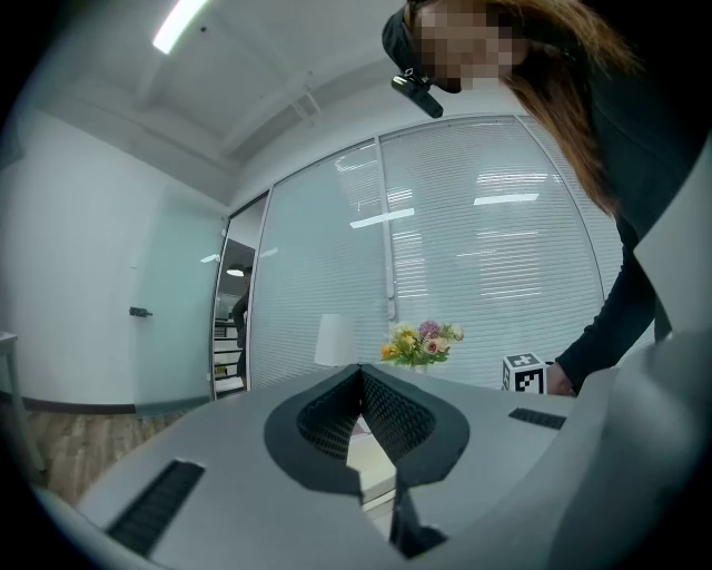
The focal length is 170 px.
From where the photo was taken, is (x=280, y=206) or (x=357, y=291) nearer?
(x=357, y=291)

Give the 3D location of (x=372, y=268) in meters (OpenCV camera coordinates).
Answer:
(0.079, -0.084, 0.863)

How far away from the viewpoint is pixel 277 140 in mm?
1801

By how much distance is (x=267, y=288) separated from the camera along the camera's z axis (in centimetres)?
117.8

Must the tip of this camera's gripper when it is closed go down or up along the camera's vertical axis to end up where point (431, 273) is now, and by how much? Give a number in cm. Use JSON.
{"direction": "up", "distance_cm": 10.8}

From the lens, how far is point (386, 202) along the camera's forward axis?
0.902 m

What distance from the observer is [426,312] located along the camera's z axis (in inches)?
27.95

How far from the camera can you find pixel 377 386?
0.085 meters

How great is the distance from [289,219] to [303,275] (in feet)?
1.723

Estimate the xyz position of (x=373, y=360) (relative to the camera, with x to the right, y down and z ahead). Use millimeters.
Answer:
(78, 358, 762)

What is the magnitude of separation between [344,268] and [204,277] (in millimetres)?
1824

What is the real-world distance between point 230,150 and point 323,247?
8.421 ft

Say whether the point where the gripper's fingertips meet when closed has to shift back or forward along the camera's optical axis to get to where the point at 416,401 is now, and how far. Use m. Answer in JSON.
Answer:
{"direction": "back", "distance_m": 0.048}

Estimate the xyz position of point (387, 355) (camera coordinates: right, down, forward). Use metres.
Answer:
(0.099, 0.227, 0.513)

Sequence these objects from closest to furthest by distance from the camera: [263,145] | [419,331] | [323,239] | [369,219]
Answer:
[419,331], [369,219], [323,239], [263,145]

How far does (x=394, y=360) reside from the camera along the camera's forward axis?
518 mm

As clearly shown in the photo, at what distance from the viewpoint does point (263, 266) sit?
4.122 ft

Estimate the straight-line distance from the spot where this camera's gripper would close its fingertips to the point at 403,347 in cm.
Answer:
45.8

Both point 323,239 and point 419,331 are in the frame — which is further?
point 323,239

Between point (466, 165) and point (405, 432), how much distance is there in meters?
1.194

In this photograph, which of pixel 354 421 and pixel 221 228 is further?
pixel 221 228

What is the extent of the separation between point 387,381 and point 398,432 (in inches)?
1.08

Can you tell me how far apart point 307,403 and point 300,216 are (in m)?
1.321

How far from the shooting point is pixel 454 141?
2.634 ft

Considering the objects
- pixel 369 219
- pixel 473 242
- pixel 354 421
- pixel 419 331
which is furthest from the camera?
pixel 369 219

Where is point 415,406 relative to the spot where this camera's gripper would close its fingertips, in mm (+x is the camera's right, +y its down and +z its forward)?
(18, 0, -48)

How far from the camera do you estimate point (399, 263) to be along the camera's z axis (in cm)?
80.6
